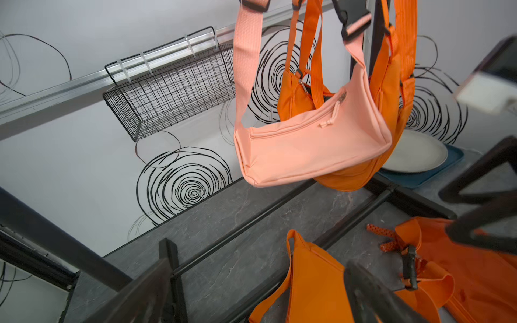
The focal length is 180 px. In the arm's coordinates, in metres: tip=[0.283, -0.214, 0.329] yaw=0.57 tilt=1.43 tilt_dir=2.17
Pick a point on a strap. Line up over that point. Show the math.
Strap: at (261, 308)
Spot straight below the gripper: below the picture
Error right in the picture ≈ -0.060 m
Error up in the picture ≈ 0.079 m
Picture right, in the arm's axes = (cos(yaw), sin(yaw)) = (cos(0.57), sin(0.57)) = (0.842, 0.540)
Picture up, in the arm's axes = (-sin(yaw), cos(yaw)) = (-0.540, 0.842)
Move = error right × picture right + error up × picture up = -0.060 × (0.842, 0.540) + 0.079 × (-0.540, 0.842) = (-0.093, 0.034) m
New position = tip + move = (0.283, -0.214) + (-0.093, 0.034) = (0.190, -0.180) m
Length of the move = √((-0.093)² + 0.034²) = 0.099 m
Lined up to begin with (within 0.02 m)? 0.099 ≥ 0.02, so no
